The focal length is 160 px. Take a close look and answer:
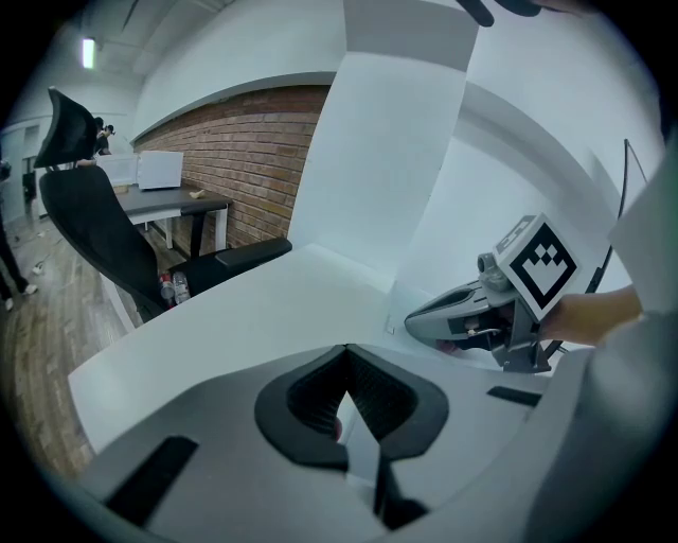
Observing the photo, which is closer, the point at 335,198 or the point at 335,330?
the point at 335,330

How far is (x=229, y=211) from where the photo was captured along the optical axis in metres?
0.88

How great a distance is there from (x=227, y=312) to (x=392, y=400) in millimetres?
226

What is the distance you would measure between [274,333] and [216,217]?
3.393ft

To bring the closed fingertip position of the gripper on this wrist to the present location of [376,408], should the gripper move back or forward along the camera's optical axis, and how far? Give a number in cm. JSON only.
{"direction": "back", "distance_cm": 4.0}

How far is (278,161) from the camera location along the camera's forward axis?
688 mm

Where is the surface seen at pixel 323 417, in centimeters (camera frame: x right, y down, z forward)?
(-0.9, 8.3, 7.1)

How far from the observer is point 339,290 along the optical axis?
33.9 centimetres

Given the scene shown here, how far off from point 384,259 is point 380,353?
16.74 inches

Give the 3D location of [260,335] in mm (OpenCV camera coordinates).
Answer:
(-103, 85, 184)

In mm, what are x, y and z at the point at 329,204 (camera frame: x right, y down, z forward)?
(-33, -209, 489)

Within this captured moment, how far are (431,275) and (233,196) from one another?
1179 mm

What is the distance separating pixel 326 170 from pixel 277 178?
413 millimetres

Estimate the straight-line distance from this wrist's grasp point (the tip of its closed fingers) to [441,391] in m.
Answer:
0.07

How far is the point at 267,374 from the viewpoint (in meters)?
0.06

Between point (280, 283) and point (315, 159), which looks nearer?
point (280, 283)

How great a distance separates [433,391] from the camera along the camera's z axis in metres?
0.05

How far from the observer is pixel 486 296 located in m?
0.13

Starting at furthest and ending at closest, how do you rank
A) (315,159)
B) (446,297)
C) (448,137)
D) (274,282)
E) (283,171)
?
(283,171), (315,159), (448,137), (274,282), (446,297)

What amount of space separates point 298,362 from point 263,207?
2.996 ft

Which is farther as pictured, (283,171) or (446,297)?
(283,171)

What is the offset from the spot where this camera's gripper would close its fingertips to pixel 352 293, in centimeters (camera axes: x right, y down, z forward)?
(1.8, -0.2, 23.3)

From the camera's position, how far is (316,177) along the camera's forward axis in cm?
47.5

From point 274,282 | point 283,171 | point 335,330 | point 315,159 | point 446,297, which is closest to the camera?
point 446,297

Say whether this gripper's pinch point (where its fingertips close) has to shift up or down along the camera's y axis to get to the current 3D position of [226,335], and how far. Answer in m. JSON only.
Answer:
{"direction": "down", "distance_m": 0.028}

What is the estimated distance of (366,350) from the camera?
9.2cm

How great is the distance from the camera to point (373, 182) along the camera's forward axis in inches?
16.85
